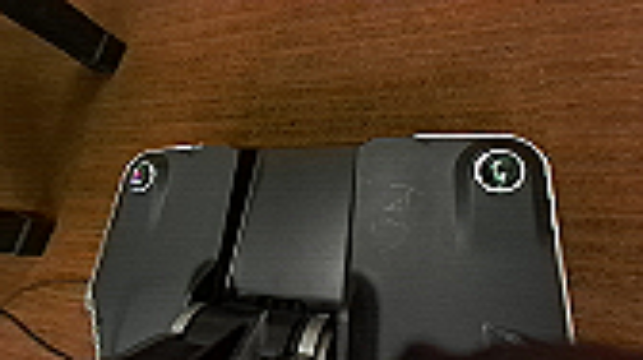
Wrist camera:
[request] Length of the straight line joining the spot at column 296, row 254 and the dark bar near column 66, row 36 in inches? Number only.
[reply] 35.7
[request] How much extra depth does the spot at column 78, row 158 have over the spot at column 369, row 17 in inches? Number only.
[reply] 6.5
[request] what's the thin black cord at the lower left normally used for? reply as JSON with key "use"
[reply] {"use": "carrying power or data to a device"}
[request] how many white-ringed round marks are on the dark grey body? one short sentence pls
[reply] There are two white-ringed round marks.
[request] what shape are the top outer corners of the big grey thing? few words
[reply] rounded corners
